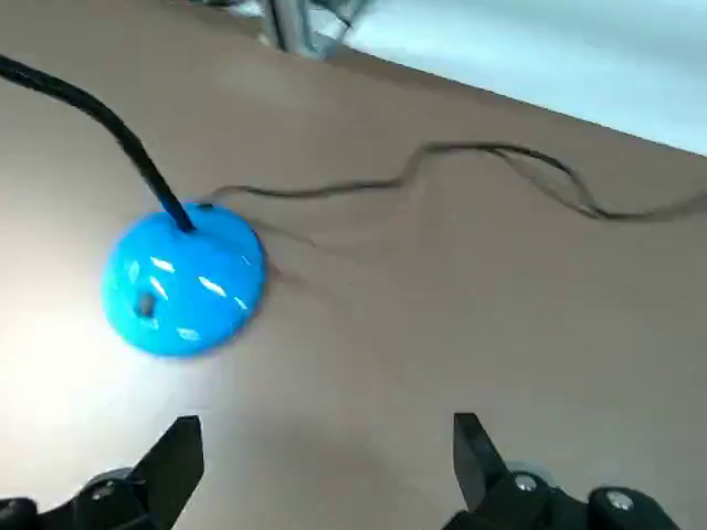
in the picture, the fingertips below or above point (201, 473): above
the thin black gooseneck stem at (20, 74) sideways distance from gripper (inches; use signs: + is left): 6.6
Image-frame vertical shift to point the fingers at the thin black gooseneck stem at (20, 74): up
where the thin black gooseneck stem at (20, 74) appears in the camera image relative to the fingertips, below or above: above
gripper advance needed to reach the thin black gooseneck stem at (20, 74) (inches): 3.4
